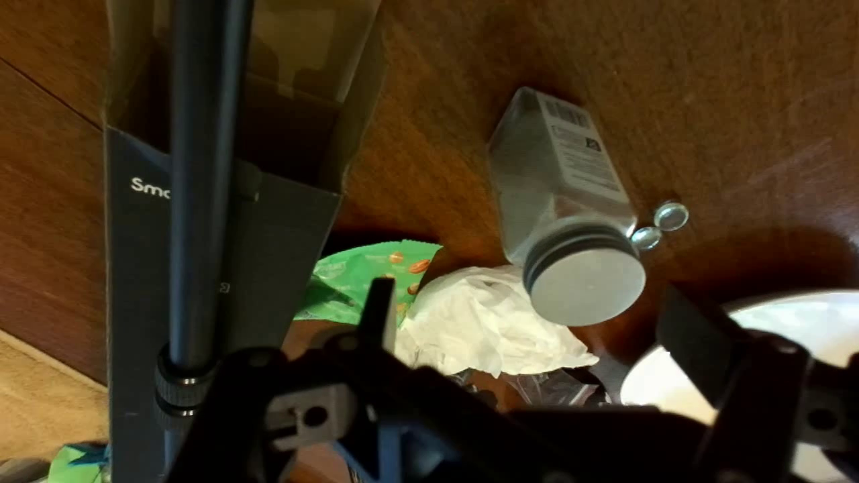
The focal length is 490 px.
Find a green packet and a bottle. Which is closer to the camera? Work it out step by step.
Green packet: at (398, 260), depth ≈ 31.3 cm
Bottle: at (565, 210), depth ≈ 18.3 cm
Depths: 18.3 < 31.3
Answer: bottle
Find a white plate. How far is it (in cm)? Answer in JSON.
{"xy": [813, 317], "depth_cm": 37.6}
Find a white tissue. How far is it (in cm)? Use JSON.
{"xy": [472, 326], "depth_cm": 34.2}
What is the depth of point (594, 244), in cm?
17.1
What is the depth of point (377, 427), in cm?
9.8
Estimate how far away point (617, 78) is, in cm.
23.8
